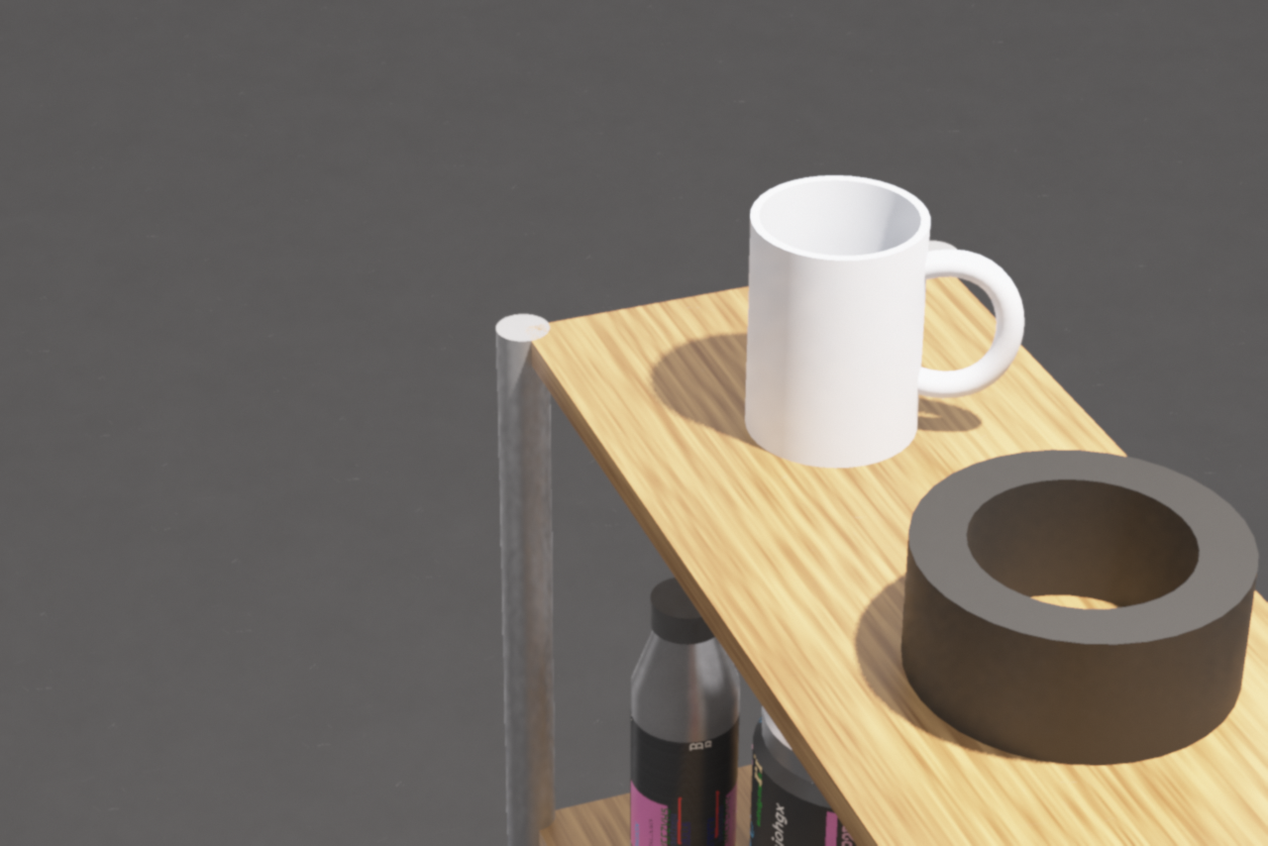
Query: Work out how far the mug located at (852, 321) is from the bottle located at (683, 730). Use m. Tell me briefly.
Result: I'd say 0.233 m.
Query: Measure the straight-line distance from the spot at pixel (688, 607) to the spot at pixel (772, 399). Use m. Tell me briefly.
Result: About 0.143 m.
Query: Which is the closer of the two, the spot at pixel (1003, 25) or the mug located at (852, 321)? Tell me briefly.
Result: The mug located at (852, 321) is nearer the lens.
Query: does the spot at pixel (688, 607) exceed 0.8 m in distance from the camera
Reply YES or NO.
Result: YES
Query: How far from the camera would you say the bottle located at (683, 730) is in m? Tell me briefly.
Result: That's 1.249 m.
